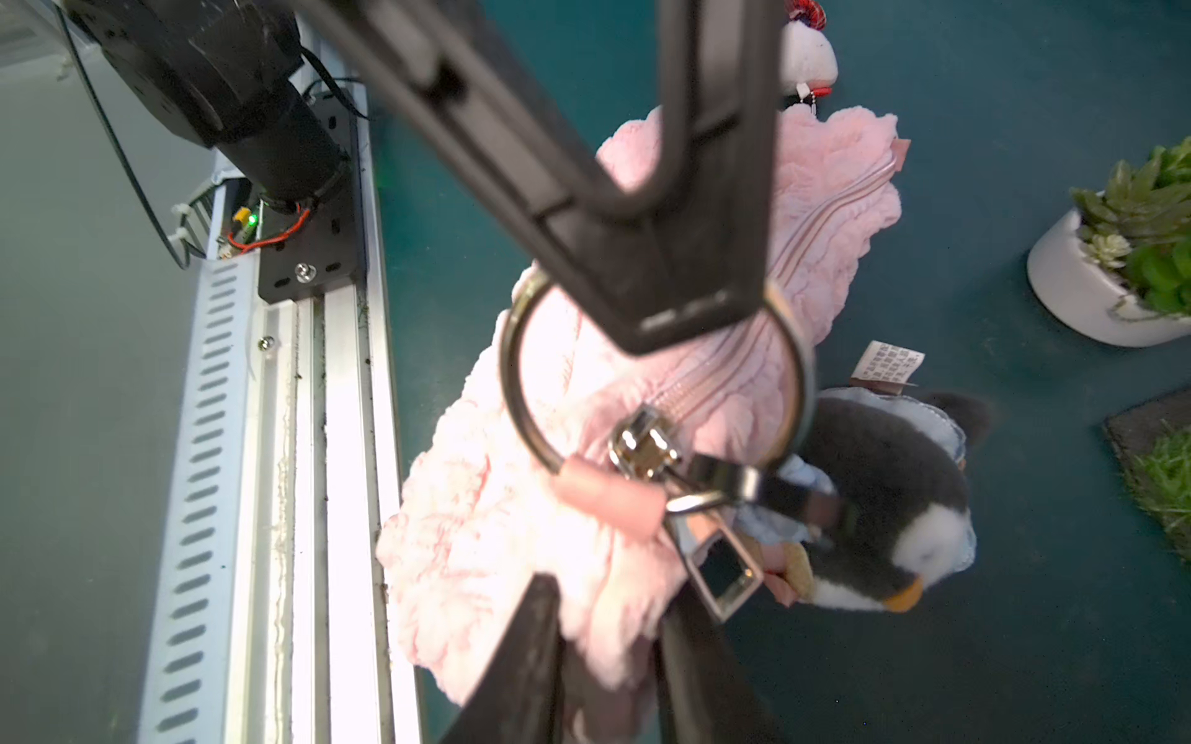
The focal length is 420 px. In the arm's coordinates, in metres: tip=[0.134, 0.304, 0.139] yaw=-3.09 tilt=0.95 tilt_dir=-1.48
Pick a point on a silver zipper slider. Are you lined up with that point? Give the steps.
Silver zipper slider: at (644, 444)
Spot straight below the gripper: (616, 596)
Error right in the image ≈ 0.006 m
Error up in the image ≈ 0.027 m
Image right, in the arm's axes = (cos(yaw), sin(yaw)) = (cos(-3.09), sin(-3.09)) = (-0.999, -0.052)
Image up, in the arm's axes = (-sin(yaw), cos(yaw)) = (0.052, -0.999)
Move = error right × image right + error up × image up = 0.006 × (-0.999, -0.052) + 0.027 × (0.052, -0.999) = (-0.005, -0.027) m
Target = tip + move = (0.134, 0.304) + (-0.005, -0.027) = (0.129, 0.277) m
Distance to move = √((-0.005)² + (-0.027)²) = 0.027 m
Lined up (within 0.02 m)? 0.027 ≥ 0.02, so no
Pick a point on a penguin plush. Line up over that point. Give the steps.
Penguin plush: at (889, 490)
Spot straight below the gripper: (616, 596)
Error right in the image ≈ 0.095 m
Error up in the image ≈ 0.030 m
Image right, in the arm's axes = (cos(yaw), sin(yaw)) = (cos(-3.09), sin(-3.09)) = (-0.999, -0.052)
Image up, in the arm's axes = (-sin(yaw), cos(yaw)) = (0.052, -0.999)
Move = error right × image right + error up × image up = 0.095 × (-0.999, -0.052) + 0.030 × (0.052, -0.999) = (-0.093, -0.035) m
Target = tip + move = (0.134, 0.304) + (-0.093, -0.035) = (0.041, 0.269) m
Distance to move = √((-0.093)² + (-0.035)²) = 0.099 m
Lined up already (within 0.02 m)? 0.099 ≥ 0.02, so no
